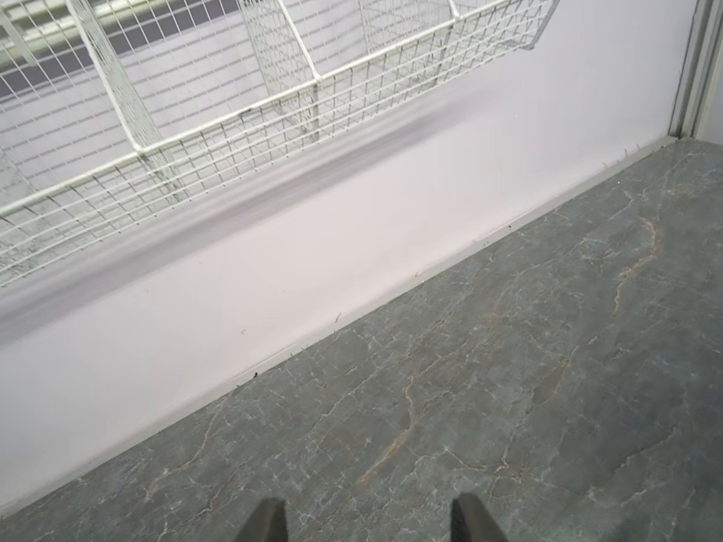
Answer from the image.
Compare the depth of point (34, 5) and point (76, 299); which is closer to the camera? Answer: Closer: point (34, 5)
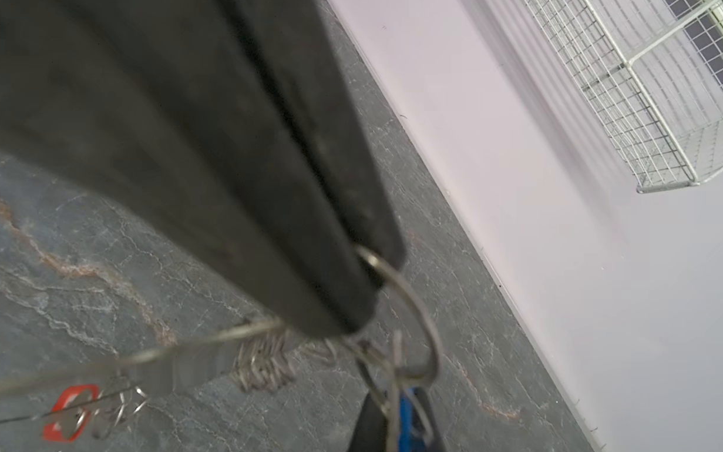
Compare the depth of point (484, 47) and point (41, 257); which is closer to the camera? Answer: Closer: point (41, 257)
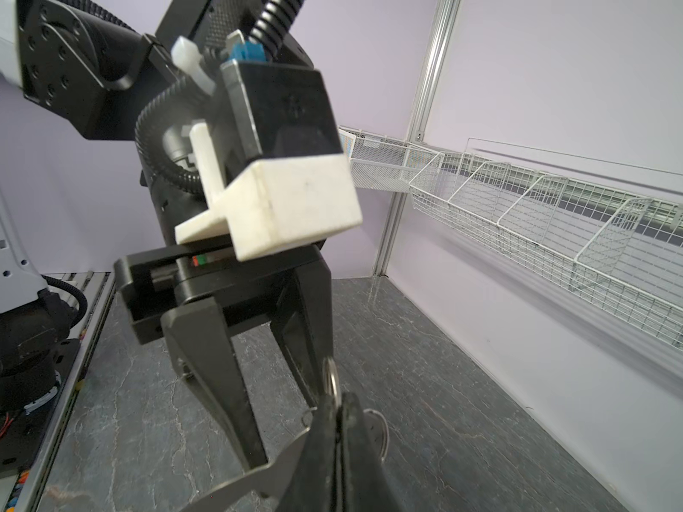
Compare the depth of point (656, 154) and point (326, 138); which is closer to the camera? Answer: Closer: point (326, 138)
